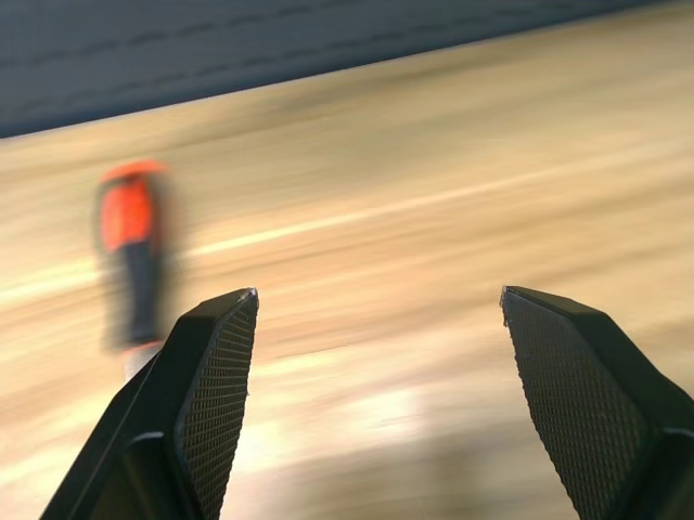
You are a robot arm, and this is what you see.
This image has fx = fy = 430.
Q1. The point at x=200, y=186 — depth? I need it in cm.
A1. 22.5 centimeters.

Q2. Can you tell how far the screwdriver at x=131, y=254 is from the camera? I need it in cm.
A2. 20.5 centimeters.

Q3. Where along the depth axis is the point at x=115, y=130, counting from the camera? I need it in cm.
A3. 24.7 centimeters.

Q4. Next: the point at x=73, y=109 or the point at x=413, y=323, which is closer to the camera?
A4. The point at x=413, y=323.

Q5. What distance separates the point at x=349, y=399 from the camera? I need it in cm.
A5. 16.9 centimeters.

Q6. How far is the screwdriver at x=131, y=254 to the point at x=112, y=332? I need it in cm.
A6. 3.8 centimeters.

Q7. Quick check: how far is the point at x=200, y=186 from the point at x=413, y=323? I need it in cm.
A7. 13.2 centimeters.

